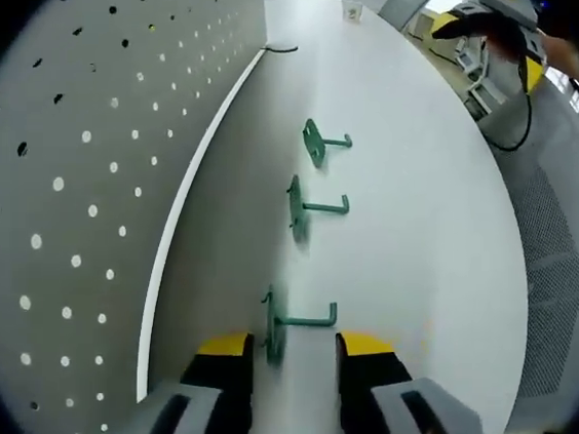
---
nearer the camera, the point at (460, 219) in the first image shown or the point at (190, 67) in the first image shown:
the point at (190, 67) in the first image shown
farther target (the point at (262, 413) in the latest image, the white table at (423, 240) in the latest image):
the white table at (423, 240) in the latest image
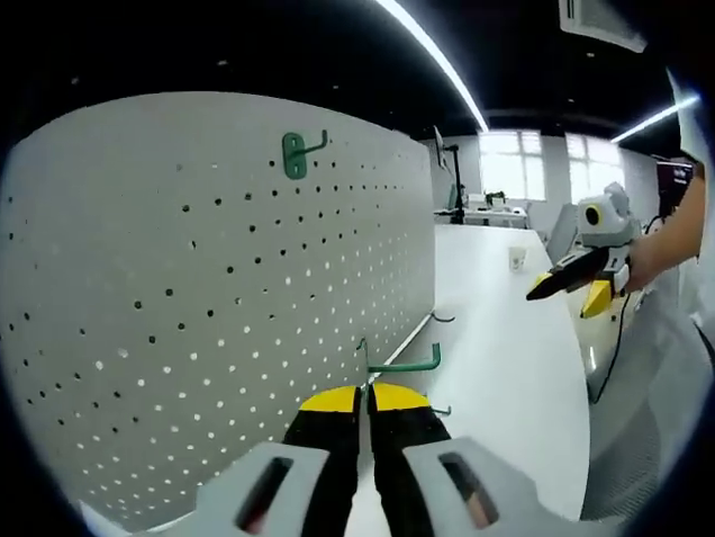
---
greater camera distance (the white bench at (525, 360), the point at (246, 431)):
the white bench at (525, 360)
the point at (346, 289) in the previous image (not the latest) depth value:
13.0 cm
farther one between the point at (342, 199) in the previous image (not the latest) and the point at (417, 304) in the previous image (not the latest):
the point at (342, 199) in the previous image (not the latest)
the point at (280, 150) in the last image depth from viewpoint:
18.2 cm
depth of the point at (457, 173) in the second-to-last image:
17.4 cm
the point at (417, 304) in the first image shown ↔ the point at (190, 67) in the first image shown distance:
24.7 cm
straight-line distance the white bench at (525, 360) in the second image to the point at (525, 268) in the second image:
56.8 cm
